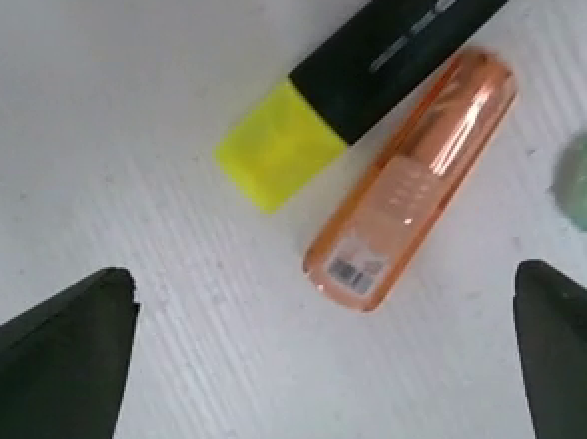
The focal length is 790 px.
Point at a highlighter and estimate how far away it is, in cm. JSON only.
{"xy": [408, 32], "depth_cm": 21.6}
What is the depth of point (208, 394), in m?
0.257
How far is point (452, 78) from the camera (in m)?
0.225
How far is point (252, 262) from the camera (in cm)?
24.6
